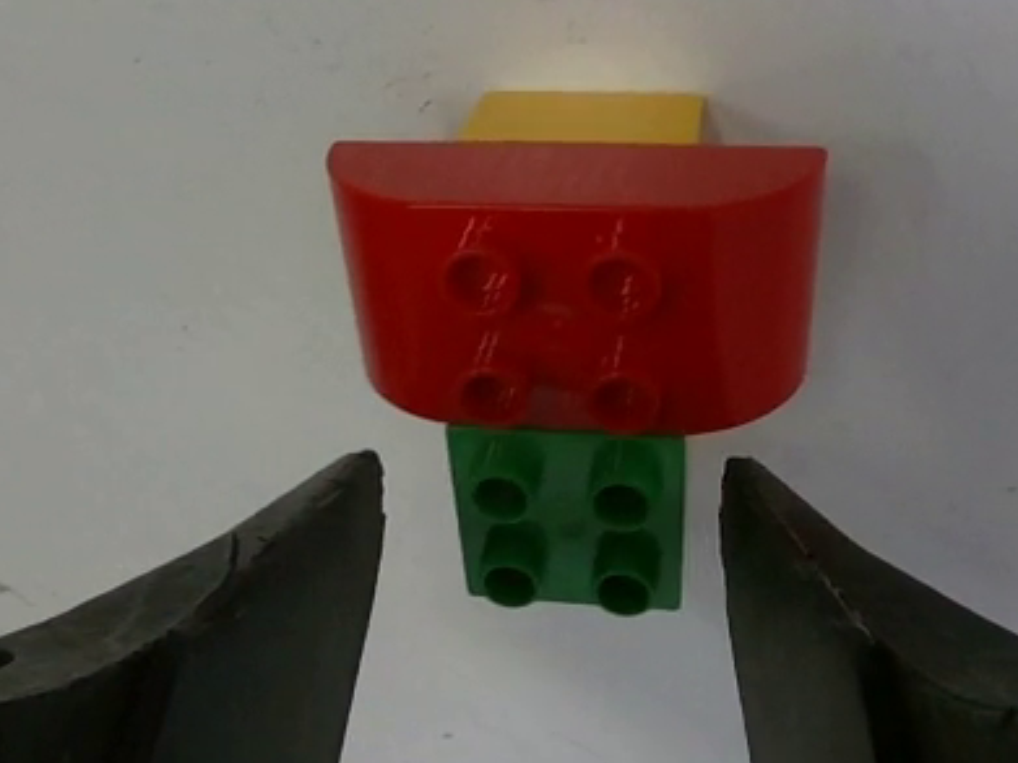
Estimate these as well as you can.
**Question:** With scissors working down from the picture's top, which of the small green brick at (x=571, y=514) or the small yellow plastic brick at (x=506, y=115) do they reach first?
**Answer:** the small yellow plastic brick

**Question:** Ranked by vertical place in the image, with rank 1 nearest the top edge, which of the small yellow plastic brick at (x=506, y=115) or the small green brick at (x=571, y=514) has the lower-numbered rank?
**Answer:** the small yellow plastic brick

